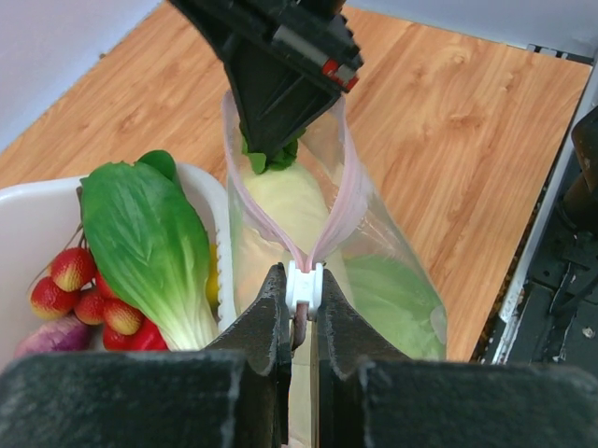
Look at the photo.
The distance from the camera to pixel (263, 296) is 10.8 centimetres.
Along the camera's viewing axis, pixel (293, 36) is 18.6 centimetres out.
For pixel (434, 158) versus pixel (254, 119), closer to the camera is pixel (254, 119).
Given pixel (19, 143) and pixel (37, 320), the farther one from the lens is pixel (19, 143).
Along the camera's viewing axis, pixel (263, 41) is 18.9 centimetres out.
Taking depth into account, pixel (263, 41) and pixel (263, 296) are 13.3 centimetres apart.
